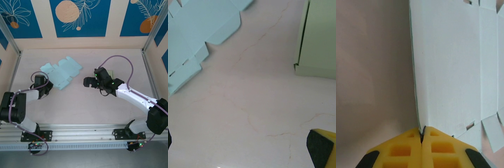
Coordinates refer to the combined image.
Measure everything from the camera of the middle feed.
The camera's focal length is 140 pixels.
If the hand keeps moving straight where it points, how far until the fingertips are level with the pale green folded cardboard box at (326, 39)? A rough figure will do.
~12 cm

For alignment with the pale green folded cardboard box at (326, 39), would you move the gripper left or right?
right

